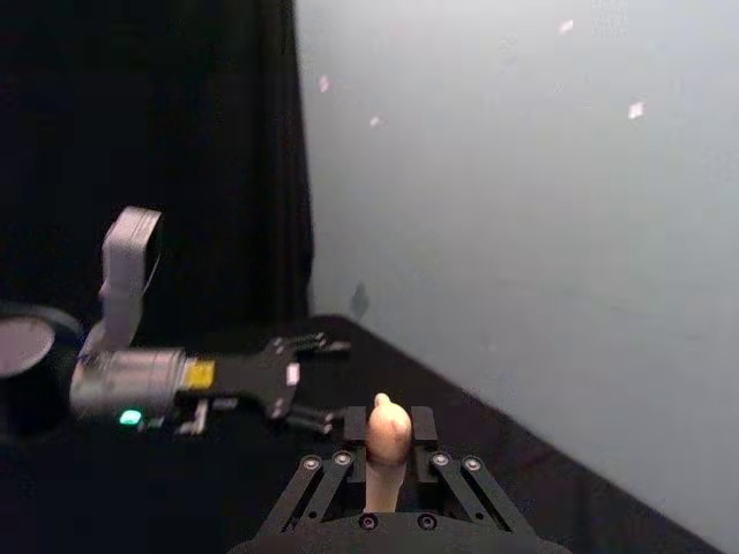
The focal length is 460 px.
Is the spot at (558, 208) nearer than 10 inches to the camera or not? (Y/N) N
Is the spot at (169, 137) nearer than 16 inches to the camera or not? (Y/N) N
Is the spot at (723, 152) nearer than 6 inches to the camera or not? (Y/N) N
